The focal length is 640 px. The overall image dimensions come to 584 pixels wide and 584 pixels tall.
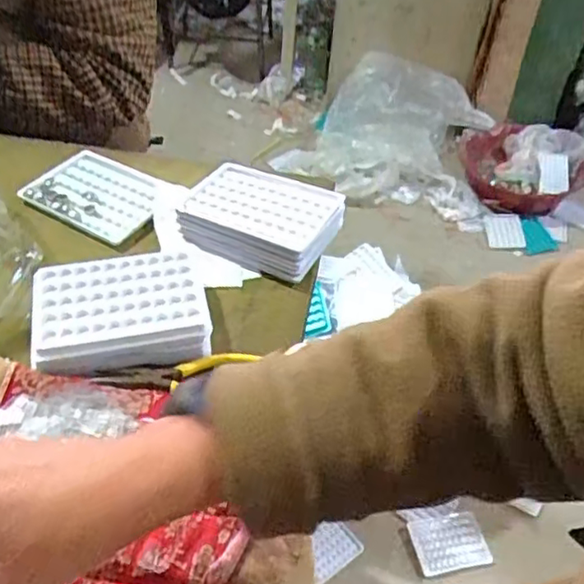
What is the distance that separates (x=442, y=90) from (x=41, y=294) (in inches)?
65.68

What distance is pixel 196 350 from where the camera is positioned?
0.475 meters

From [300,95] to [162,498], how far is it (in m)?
2.123

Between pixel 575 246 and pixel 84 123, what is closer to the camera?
pixel 84 123

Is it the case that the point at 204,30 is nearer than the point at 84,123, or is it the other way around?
the point at 84,123

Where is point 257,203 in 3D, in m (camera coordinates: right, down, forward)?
(-0.031, -0.079, 0.573)

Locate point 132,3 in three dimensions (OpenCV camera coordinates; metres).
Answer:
(-0.202, -0.365, 0.810)

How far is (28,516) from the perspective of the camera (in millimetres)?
272

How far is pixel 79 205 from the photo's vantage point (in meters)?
0.601

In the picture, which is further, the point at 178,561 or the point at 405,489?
the point at 178,561

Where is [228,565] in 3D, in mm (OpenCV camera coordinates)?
(-36, 156, 362)

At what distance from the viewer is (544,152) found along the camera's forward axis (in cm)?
190.3

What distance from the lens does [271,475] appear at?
11.14 inches

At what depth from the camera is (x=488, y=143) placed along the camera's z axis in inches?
74.38

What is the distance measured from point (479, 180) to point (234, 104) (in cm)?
82.2

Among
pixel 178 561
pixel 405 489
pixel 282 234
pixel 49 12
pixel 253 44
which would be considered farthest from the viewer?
pixel 253 44

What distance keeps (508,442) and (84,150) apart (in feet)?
1.717

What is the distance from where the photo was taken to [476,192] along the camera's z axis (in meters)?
1.857

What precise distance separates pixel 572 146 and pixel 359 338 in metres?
1.809

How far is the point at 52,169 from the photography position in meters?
0.645

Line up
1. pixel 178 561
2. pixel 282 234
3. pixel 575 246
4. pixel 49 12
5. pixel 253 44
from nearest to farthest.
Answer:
pixel 178 561, pixel 282 234, pixel 49 12, pixel 575 246, pixel 253 44

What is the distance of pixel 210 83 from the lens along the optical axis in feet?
7.208

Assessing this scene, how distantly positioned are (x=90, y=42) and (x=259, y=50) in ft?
5.304
